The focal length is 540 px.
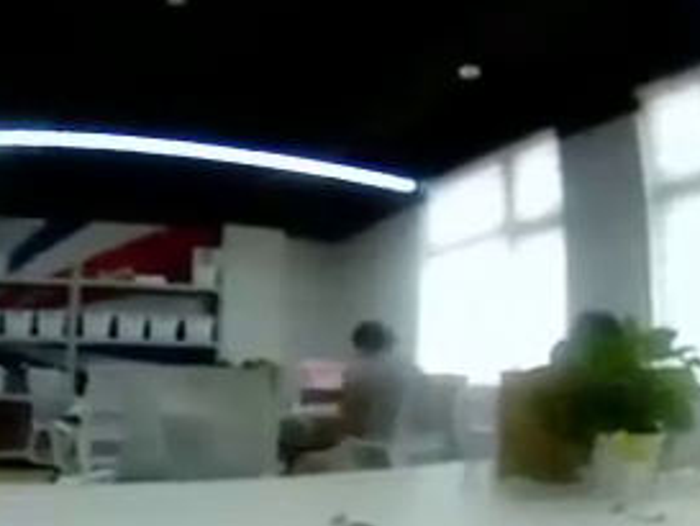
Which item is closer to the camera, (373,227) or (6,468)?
(6,468)

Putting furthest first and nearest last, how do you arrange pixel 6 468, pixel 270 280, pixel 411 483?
pixel 270 280 → pixel 6 468 → pixel 411 483

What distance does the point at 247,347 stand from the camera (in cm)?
516.2

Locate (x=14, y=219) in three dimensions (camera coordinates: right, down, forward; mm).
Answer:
(-3264, -587, 4531)

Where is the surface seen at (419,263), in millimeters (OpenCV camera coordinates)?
(606, -6, 4706)

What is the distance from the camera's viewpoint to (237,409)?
153.7 centimetres

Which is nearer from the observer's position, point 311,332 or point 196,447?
point 196,447

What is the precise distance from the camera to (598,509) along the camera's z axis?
82.1 centimetres

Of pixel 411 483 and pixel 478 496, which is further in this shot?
pixel 411 483

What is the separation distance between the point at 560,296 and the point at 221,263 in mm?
3362

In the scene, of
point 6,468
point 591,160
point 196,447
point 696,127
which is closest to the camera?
point 196,447

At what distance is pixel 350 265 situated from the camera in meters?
5.892

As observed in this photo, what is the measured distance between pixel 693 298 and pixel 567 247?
3.114 feet

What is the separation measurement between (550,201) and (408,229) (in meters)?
1.695

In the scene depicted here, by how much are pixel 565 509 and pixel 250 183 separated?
16.060 feet

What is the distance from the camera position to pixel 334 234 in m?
5.994

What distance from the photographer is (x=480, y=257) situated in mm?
4005

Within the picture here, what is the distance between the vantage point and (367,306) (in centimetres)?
541.7

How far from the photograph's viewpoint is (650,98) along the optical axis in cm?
271.7

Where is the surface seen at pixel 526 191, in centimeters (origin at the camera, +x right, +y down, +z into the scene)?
(123.5, -54.2, 364.3)

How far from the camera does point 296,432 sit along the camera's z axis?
302.1 centimetres

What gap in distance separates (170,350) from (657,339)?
4.543 m

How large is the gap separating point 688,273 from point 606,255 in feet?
1.841
